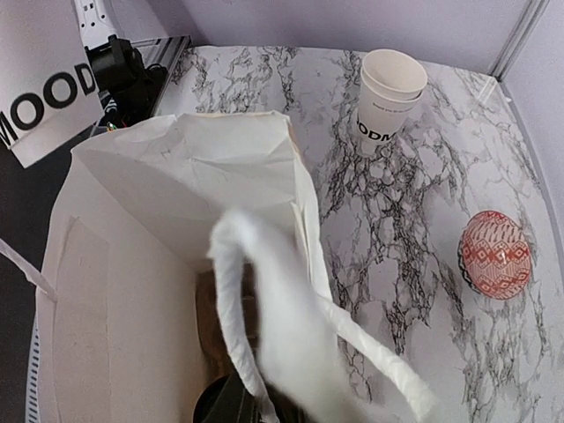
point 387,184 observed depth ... 41.3 centimetres
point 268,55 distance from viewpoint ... 54.2 centimetres
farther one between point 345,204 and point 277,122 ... point 345,204
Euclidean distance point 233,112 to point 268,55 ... 16.6 centimetres
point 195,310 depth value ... 29.3 centimetres
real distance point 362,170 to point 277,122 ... 32.2 centimetres
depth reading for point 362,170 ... 42.4 centimetres
